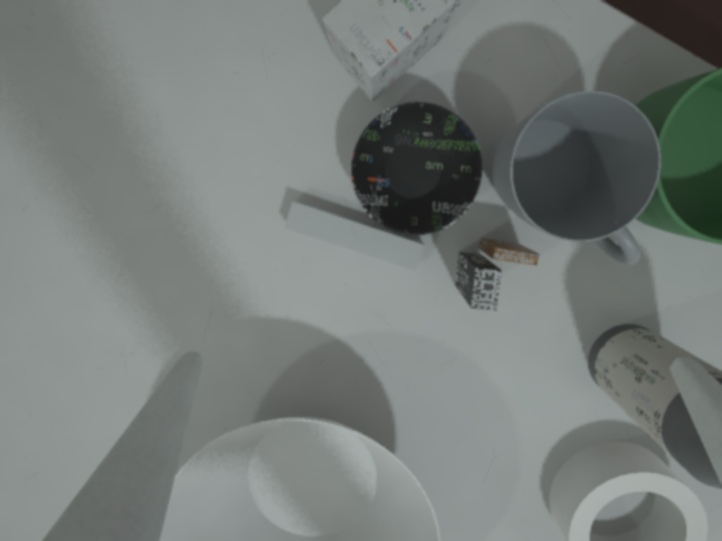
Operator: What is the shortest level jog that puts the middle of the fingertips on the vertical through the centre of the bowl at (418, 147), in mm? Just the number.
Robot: 39
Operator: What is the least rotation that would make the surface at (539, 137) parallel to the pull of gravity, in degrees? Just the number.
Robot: 90
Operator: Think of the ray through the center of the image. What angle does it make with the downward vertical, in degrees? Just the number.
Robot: 11
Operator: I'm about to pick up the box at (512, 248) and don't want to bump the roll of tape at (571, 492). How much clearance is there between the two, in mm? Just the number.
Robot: 182
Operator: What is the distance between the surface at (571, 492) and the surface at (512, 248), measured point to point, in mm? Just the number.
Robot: 213
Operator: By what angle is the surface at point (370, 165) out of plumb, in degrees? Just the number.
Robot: 45
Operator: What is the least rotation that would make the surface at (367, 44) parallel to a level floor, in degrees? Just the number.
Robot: 0
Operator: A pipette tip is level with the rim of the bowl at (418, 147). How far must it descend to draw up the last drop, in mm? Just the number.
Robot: 38
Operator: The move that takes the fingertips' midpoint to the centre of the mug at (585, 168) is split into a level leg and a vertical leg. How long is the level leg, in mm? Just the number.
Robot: 123
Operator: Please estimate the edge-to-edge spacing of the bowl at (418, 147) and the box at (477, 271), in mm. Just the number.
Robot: 28
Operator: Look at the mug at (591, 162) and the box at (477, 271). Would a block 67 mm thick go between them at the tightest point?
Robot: No
